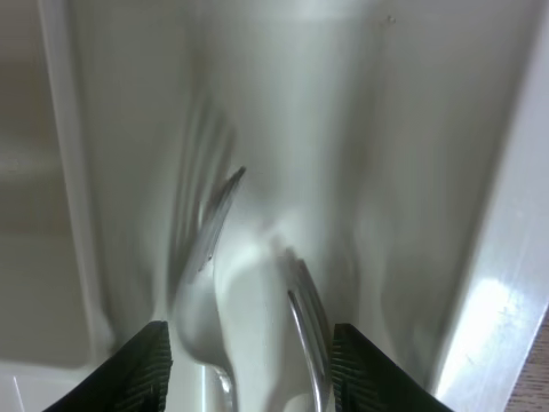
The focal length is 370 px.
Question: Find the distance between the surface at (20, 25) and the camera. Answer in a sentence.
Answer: The camera is separated from the surface at (20, 25) by 10.2 cm.

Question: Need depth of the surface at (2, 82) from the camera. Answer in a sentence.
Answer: Looking through the camera, the surface at (2, 82) is about 10.8 cm away.

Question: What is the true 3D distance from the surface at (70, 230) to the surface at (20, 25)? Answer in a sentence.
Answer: A string stretched from the surface at (70, 230) to the surface at (20, 25) would measure 6.6 cm.

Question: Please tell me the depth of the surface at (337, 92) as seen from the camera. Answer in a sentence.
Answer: The surface at (337, 92) is at a depth of 10.7 cm.

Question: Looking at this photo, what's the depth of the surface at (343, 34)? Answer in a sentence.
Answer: The surface at (343, 34) appears at a camera distance of 10.1 cm.

